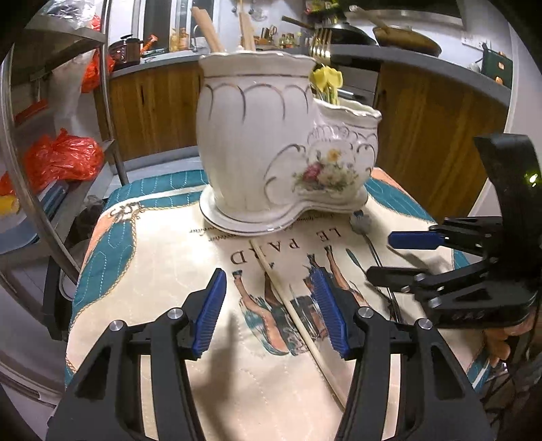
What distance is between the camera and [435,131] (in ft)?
1.18

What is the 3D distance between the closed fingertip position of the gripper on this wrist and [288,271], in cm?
3.6

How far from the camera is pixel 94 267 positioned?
14.2 centimetres

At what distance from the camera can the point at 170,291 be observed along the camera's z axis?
5.48 inches

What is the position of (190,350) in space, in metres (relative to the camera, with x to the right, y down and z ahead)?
(-0.028, 0.046, 0.061)

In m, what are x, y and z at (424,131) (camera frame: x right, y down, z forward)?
(0.404, -0.237, 0.392)

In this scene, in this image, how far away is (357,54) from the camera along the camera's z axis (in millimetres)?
461

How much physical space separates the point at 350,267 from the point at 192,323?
0.14 metres

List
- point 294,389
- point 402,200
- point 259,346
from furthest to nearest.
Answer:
1. point 402,200
2. point 259,346
3. point 294,389

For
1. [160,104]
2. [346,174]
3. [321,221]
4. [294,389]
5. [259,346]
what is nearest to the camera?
[294,389]

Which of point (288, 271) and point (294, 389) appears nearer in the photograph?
point (294, 389)

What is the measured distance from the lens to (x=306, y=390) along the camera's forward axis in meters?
0.09

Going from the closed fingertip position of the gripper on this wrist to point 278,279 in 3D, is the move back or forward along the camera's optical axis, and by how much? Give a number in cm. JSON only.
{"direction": "forward", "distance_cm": 2.6}

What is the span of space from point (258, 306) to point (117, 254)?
0.14 m

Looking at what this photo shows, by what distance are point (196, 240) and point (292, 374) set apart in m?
0.14

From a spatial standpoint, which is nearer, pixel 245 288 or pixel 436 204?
pixel 245 288

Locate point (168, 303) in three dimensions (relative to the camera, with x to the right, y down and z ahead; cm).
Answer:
(-7.3, 5.9, 13.2)

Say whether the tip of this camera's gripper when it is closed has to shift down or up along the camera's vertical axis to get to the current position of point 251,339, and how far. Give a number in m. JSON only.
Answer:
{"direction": "down", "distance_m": 0.041}

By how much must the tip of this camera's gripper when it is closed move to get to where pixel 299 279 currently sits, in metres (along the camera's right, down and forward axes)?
(0.024, 0.010, 0.027)

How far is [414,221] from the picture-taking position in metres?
0.22

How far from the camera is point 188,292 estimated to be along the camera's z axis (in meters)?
0.14

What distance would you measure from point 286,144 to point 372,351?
12.0 cm

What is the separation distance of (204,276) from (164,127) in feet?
4.77

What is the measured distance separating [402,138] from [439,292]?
0.54m

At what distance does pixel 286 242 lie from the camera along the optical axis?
0.19 meters

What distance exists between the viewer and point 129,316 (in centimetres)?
11.7

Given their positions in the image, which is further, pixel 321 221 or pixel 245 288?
pixel 321 221
